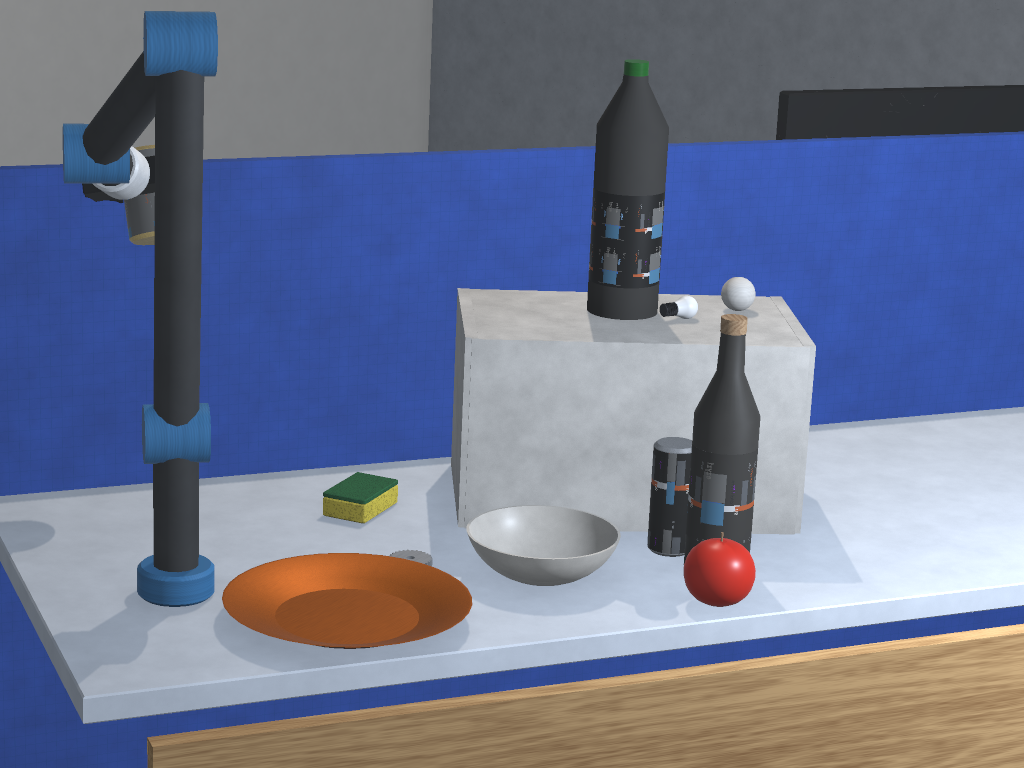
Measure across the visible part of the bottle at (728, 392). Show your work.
True size ~ 25.9 cm
Edges: (718, 537), (734, 314)
Apparent size = sqrt((734 - 718)**2 + (537 - 314)**2) = 224 px
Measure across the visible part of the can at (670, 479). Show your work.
True size ~ 14.0 cm
Edges: (665, 555), (673, 437)
Apparent size = sqrt((673 - 665)**2 + (555 - 437)**2) = 118 px
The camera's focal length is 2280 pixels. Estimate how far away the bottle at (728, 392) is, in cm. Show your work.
Distance from the camera = focal length * true size / apparent size = 2280 * 25.9 / 224 = 263.6 cm
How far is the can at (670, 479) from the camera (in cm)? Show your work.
Distance from the camera = focal length * true size / apparent size = 2280 * 14.0 / 118 = 270.5 cm
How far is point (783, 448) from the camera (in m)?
2.742
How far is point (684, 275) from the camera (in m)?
3.180
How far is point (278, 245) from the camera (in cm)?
294.0
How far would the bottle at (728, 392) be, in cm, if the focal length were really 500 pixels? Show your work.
Distance from the camera = focal length * true size / apparent size = 500 * 25.9 / 224 = 57.8 cm
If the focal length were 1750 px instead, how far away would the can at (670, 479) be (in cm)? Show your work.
Distance from the camera = focal length * true size / apparent size = 1750 * 14.0 / 118 = 207.6 cm
